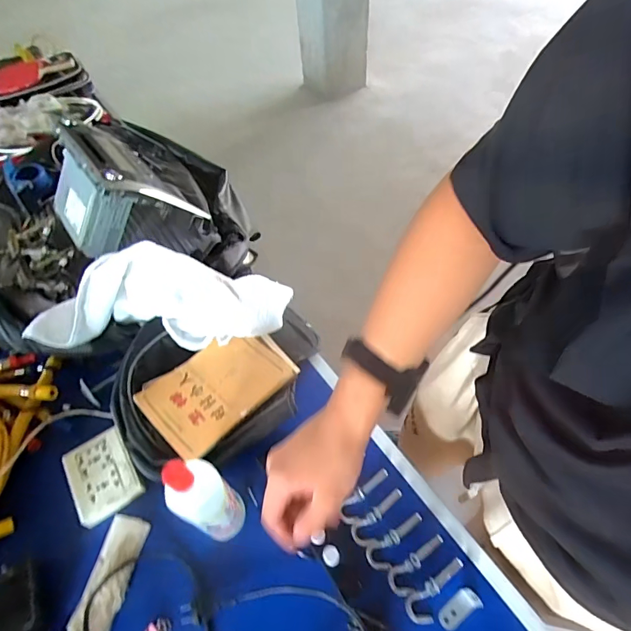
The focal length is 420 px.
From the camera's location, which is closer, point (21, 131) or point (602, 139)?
point (602, 139)

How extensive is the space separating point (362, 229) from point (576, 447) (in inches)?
68.16

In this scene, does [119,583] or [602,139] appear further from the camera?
[119,583]

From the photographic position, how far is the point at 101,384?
0.685 m

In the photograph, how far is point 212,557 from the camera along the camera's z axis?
1.765ft

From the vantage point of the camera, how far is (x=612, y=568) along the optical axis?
1.033 ft

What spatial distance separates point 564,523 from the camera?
34.5 centimetres

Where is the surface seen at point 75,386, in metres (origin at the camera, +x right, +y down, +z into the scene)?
(-0.395, 0.117, 0.696)

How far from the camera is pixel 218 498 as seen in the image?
1.590 ft

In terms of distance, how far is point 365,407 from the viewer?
1.232 feet

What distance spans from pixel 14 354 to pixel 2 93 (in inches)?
38.05

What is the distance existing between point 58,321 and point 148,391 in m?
0.198

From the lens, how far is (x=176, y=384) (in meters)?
0.655

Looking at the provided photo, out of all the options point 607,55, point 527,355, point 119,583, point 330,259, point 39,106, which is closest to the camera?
point 607,55

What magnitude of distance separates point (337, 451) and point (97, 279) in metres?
0.506

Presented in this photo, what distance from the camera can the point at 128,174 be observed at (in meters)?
0.743

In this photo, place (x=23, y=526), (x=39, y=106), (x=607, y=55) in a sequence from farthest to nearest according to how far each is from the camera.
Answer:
1. (x=39, y=106)
2. (x=23, y=526)
3. (x=607, y=55)

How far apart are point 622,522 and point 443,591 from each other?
0.983ft

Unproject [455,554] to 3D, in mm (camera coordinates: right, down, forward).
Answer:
(176, 300, 531)

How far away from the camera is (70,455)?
625mm

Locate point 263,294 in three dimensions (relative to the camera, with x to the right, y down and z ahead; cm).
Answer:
(-9.3, -3.8, 75.6)

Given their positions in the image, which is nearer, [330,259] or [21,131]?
[21,131]

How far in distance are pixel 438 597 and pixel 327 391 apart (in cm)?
29.8
